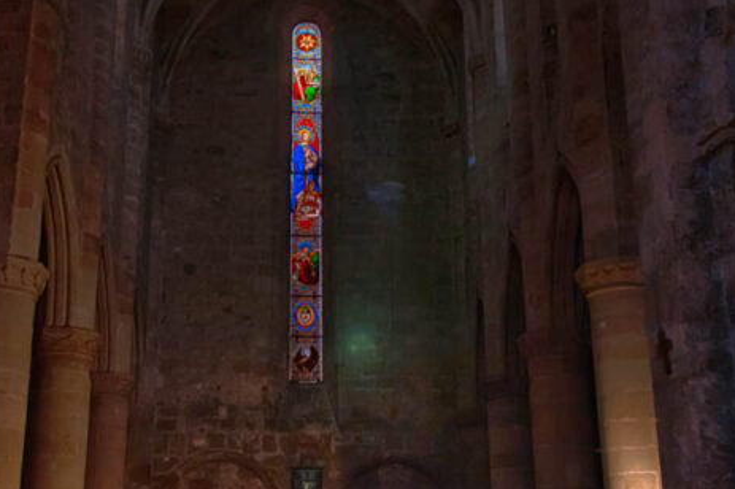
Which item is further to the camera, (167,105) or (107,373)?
(167,105)

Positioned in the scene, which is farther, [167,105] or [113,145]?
[167,105]

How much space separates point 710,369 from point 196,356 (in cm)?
1431

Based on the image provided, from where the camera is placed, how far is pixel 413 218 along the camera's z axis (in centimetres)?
2179

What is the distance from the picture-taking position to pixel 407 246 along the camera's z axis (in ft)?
70.7

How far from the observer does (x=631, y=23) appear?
8.76 meters

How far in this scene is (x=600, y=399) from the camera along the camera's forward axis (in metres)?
11.1

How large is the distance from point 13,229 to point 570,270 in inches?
267

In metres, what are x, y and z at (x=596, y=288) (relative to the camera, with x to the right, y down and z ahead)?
(2.32, 0.44, 11.15)

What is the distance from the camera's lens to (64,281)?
13.4 metres

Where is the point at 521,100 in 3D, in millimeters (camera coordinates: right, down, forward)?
(2066, -1949, 14635)

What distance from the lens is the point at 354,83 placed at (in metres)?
22.7

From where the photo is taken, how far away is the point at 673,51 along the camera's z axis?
26.5ft

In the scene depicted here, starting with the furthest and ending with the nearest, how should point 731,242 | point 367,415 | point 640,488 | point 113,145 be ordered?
point 367,415 > point 113,145 > point 640,488 > point 731,242

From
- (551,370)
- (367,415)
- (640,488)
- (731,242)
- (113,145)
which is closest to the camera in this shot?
(731,242)

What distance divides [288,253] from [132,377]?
466cm

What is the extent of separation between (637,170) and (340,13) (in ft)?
50.7

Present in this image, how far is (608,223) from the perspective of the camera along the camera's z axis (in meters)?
11.1

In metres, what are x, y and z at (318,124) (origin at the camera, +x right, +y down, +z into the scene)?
(-1.05, -2.53, 22.48)

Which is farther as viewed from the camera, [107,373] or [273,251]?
[273,251]

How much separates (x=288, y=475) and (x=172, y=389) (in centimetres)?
275

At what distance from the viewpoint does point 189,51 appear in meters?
22.5

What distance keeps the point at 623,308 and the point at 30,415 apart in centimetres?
962
